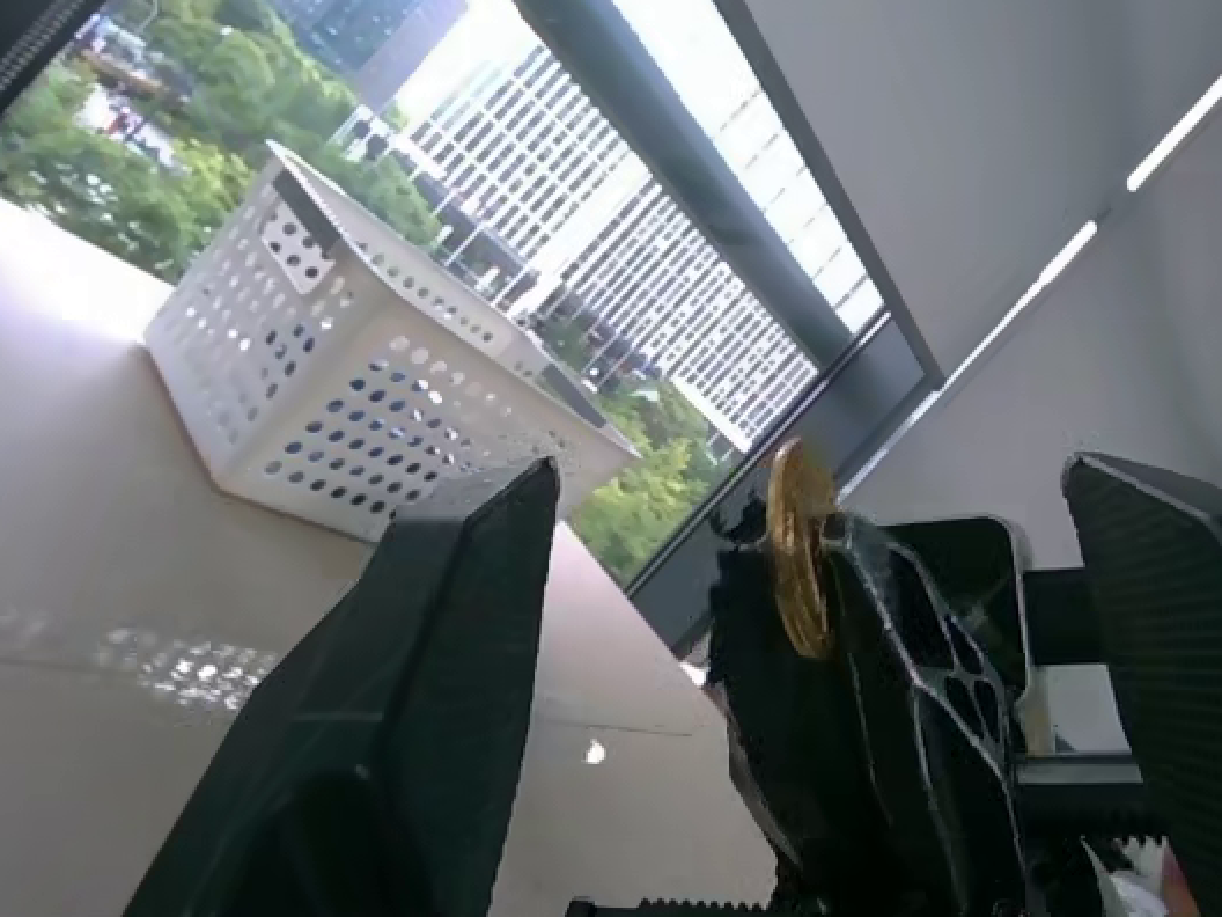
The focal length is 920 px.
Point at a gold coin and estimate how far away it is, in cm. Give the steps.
Location: (794, 552)
Opposite edges: (797, 651), (804, 443)
Size in pixels = sqrt((804 - 797)**2 + (651 - 443)**2) = 208 px
Actual size ~ 2.4 cm
Depth = focal length * actual size / size in pixels = 920 * 2.4 / 208 = 10.6 cm
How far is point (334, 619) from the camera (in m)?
0.07
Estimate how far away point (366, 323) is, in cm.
38.5
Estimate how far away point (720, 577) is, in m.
0.10
